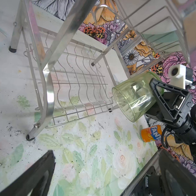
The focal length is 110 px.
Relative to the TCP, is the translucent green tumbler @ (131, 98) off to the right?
Yes
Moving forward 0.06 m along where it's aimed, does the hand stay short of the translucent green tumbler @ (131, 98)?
Yes
